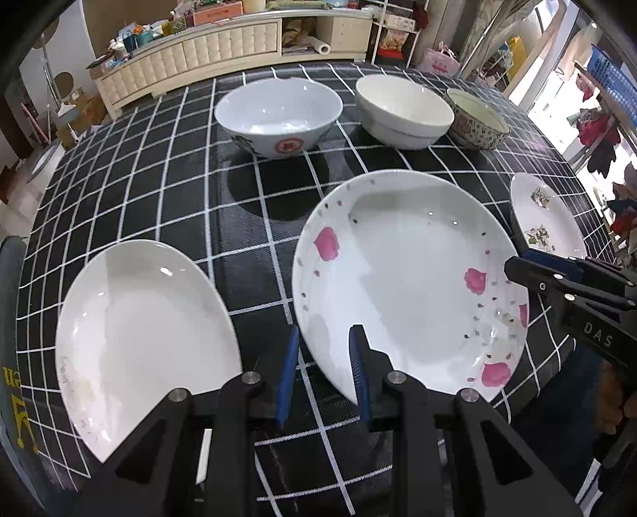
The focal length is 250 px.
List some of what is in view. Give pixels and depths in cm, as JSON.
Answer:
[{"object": "table", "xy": [159, 190], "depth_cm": 19.8}, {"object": "plain white plate", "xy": [144, 338], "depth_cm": 13.7}, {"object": "pink-flowered plate", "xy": [403, 278], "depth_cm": 17.8}]

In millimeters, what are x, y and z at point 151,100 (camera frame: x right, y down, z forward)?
(-304, -296, 274)

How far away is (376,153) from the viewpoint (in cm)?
23.4

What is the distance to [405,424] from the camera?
0.178 feet

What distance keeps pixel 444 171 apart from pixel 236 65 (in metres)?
1.49

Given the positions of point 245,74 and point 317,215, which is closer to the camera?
point 317,215

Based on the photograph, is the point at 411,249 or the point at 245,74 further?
the point at 245,74

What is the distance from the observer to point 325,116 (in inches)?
7.83

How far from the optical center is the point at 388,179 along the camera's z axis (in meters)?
0.18

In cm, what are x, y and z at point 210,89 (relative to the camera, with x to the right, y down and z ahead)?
(-17.7, -28.1, 28.0)

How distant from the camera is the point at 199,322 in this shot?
0.14 meters

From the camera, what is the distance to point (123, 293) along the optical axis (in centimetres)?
14.1

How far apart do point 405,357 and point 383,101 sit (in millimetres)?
273

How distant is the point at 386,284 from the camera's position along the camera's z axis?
0.17 m

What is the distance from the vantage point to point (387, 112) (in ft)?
0.59

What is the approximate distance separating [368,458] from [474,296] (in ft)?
0.49

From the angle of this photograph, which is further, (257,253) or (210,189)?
(210,189)

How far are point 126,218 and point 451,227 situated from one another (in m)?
0.31
